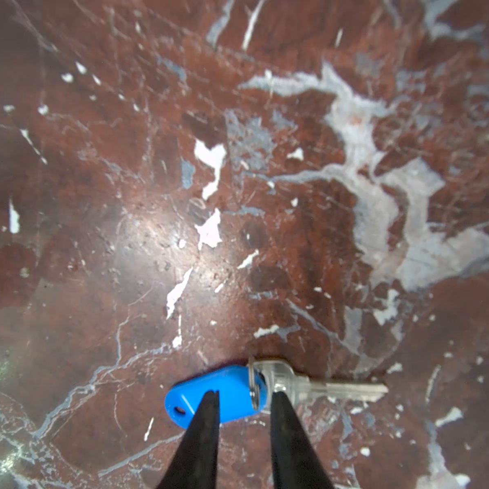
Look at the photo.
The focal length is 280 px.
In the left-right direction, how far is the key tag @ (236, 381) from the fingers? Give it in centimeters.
Left 0.3 centimetres
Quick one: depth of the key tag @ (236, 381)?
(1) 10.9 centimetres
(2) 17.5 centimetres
(1)
